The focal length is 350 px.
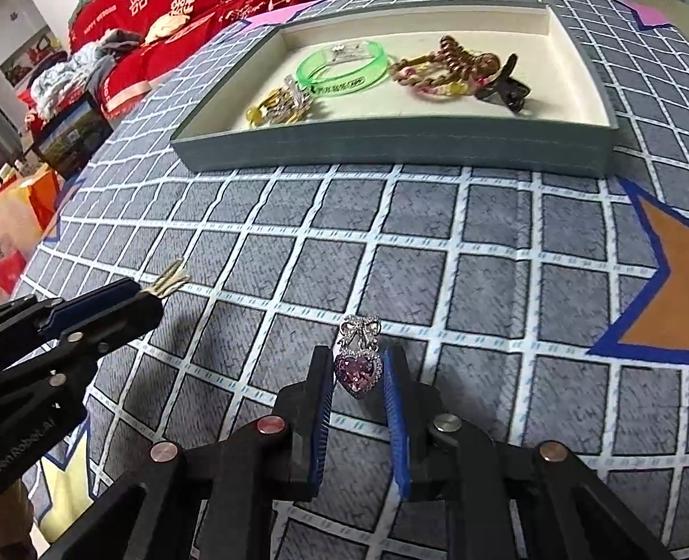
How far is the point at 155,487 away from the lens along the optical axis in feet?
0.17

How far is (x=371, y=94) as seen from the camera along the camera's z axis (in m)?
0.23

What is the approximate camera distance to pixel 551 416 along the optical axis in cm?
10.9

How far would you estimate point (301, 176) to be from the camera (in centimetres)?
21.3

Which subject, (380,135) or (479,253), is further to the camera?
(380,135)

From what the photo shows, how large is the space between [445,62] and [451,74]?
0.056 ft

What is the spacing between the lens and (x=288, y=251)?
0.606ft

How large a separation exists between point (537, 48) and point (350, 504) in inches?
13.78

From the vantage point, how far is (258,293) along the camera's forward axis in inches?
6.95

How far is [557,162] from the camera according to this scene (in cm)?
15.2

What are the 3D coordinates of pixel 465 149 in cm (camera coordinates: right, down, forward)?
(6.3, -6.8, 16.8)

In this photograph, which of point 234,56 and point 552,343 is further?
point 234,56

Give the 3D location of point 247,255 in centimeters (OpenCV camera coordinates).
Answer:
(-5.5, -1.4, 19.3)

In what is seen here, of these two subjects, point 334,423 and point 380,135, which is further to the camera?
point 380,135

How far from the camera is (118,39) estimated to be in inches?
50.96

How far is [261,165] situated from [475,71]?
16.0 cm

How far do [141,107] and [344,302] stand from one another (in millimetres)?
463
